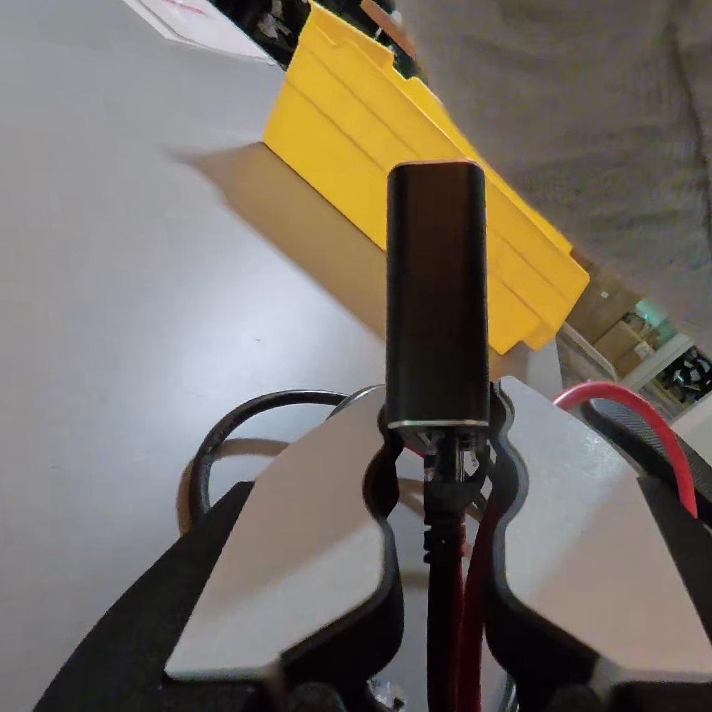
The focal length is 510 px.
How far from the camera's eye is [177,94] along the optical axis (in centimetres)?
42.5

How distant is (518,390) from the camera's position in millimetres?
116

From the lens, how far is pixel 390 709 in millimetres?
145

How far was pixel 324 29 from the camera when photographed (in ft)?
1.429

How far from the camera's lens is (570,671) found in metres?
0.057

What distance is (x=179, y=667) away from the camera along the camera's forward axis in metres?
0.064

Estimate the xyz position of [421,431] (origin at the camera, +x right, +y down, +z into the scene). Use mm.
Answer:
(14, 16, 101)

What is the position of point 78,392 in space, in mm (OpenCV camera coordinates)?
(-84, 15, 182)

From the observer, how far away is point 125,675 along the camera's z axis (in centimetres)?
6.4

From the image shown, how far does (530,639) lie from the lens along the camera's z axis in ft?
0.199

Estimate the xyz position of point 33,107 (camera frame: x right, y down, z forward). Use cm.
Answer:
(-14.4, -11.0, 29.5)

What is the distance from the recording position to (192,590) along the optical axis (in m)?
0.075
